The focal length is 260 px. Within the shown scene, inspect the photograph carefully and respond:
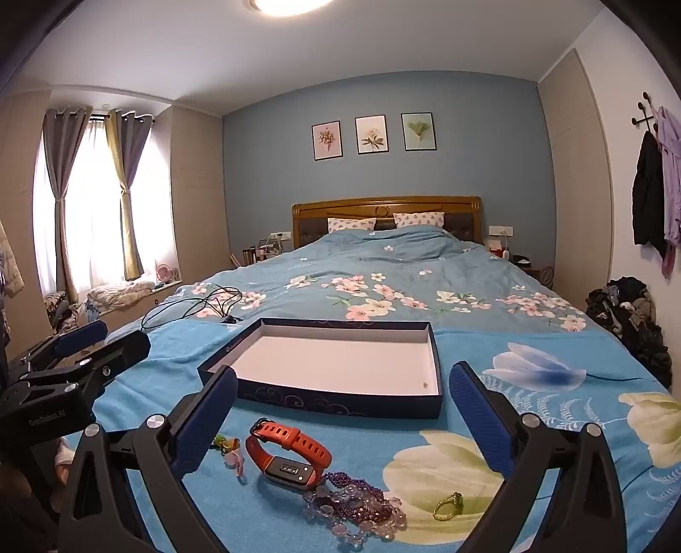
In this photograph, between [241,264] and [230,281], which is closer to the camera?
[230,281]

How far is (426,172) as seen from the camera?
2.116 meters

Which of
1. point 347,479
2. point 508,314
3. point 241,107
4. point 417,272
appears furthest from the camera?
point 241,107

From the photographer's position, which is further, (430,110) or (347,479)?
(430,110)

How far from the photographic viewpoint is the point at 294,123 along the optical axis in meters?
2.288

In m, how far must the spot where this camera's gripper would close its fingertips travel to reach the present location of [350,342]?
0.291

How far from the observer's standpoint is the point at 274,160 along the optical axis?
2.475m

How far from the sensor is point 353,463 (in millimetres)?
194

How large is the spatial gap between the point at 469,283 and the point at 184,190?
2.637 metres

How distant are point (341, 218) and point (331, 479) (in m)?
2.269

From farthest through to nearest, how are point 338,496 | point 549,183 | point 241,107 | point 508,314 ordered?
point 241,107 → point 549,183 → point 508,314 → point 338,496

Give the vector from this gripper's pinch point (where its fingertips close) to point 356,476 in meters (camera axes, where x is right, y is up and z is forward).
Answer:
(0.011, -0.115, 0.051)

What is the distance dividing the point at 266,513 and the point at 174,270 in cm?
268.2

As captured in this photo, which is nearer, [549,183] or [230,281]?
[230,281]

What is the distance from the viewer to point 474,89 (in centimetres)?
168.7

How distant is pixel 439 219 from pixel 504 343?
74.40 inches

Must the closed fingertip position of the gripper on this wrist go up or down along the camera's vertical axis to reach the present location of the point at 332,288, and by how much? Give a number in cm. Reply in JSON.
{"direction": "up", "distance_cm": 5.6}

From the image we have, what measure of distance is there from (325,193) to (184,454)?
8.544 ft

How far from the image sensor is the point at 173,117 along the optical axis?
1789 millimetres

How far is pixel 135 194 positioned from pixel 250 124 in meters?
1.493

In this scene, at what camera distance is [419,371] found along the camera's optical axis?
1.059ft

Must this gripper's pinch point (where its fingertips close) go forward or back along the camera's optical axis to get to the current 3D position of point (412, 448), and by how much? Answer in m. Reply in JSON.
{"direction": "forward", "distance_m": 0.073}

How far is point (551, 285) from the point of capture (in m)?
1.989

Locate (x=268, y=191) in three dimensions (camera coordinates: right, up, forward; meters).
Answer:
(-0.791, 1.117, 2.596)

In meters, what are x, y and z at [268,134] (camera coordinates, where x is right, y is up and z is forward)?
(-0.807, 1.753, 2.399)

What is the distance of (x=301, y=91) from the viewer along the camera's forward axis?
7.052 feet

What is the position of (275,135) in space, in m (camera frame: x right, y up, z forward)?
(-0.722, 1.724, 2.383)
